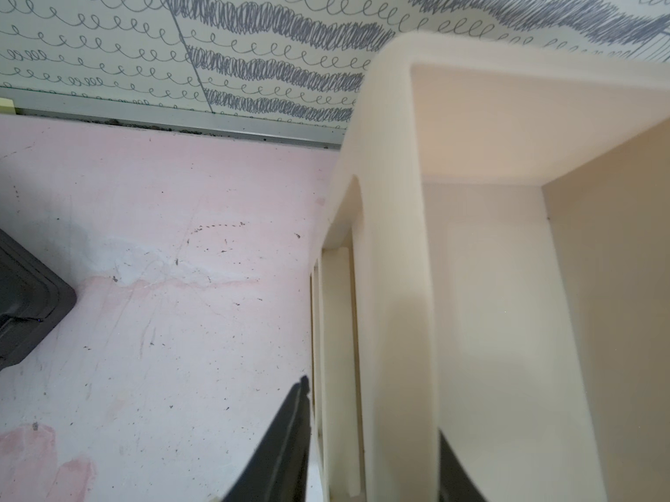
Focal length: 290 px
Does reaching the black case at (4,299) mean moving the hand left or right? left
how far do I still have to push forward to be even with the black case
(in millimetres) 112
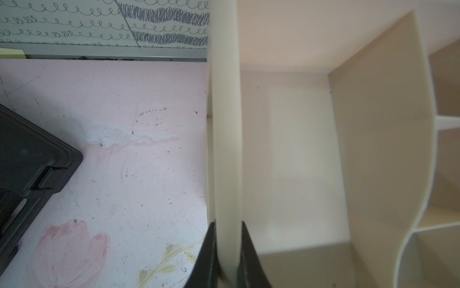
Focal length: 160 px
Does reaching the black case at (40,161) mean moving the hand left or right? left
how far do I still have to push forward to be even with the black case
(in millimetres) 126
